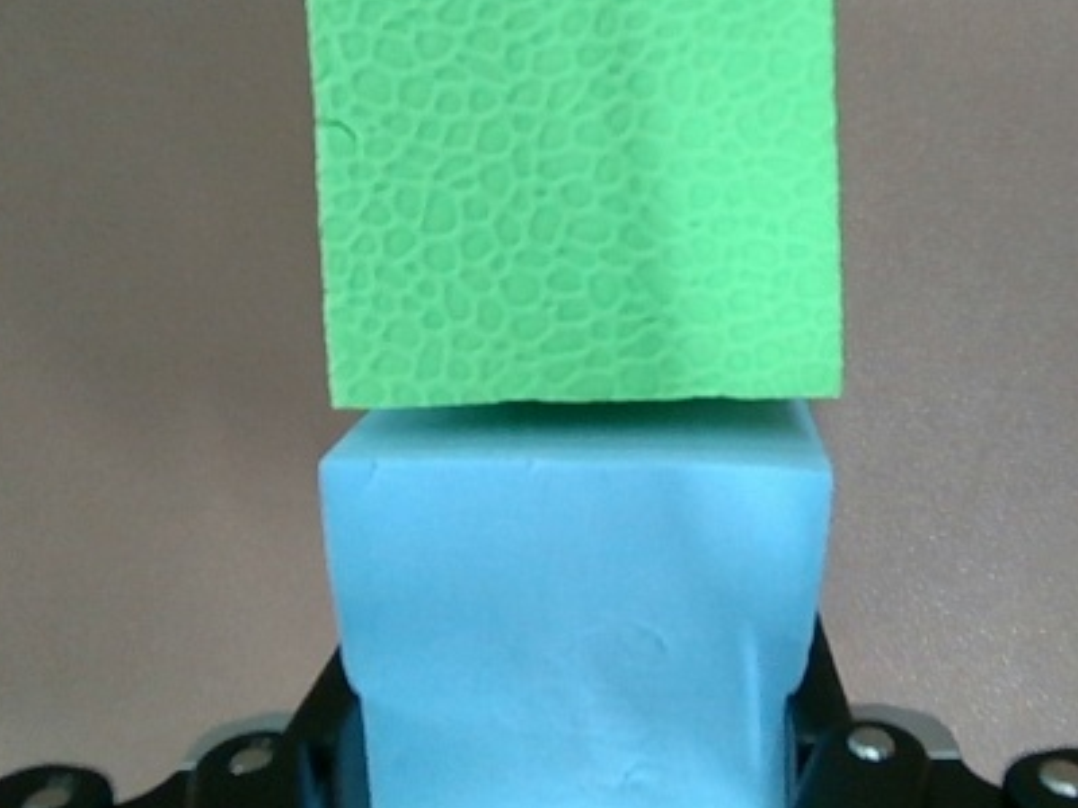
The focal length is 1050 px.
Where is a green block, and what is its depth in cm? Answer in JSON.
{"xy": [575, 76], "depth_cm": 11.5}
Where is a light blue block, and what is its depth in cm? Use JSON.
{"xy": [575, 588], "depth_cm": 11.8}
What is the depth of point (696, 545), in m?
0.12
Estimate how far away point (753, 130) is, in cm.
11.6
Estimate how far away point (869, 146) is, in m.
0.18
